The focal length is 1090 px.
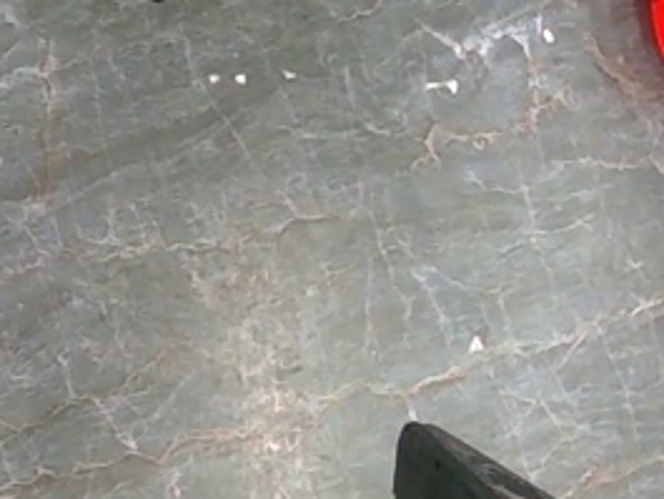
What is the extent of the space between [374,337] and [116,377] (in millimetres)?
75

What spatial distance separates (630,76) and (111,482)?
188 mm

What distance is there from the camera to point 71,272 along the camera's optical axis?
286mm

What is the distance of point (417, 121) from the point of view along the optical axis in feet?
1.03

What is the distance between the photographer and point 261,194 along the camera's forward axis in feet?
0.99

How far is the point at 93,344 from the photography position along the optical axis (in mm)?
290

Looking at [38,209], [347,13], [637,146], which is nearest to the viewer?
[38,209]

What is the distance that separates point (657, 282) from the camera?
0.35m

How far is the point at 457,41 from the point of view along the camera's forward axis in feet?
1.04

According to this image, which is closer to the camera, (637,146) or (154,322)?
(154,322)

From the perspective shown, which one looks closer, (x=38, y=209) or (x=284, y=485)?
(x=38, y=209)

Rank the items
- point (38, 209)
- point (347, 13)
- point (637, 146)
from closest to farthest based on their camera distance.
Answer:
point (38, 209) → point (347, 13) → point (637, 146)

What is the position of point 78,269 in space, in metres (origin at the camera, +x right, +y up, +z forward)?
(-0.069, -0.005, 0.287)

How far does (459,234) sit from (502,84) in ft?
0.14

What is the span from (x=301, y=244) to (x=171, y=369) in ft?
0.17

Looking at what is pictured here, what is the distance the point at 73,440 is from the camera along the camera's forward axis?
29.1 cm

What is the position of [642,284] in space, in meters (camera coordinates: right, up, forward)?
(0.089, -0.011, 0.345)

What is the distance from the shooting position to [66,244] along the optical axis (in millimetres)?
285

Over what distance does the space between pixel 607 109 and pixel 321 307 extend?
0.10 meters

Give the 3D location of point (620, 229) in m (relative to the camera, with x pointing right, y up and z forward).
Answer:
(0.082, 0.005, 0.340)

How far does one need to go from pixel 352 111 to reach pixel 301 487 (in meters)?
0.11

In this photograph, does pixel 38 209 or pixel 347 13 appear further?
pixel 347 13

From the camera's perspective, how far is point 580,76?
1.084 feet
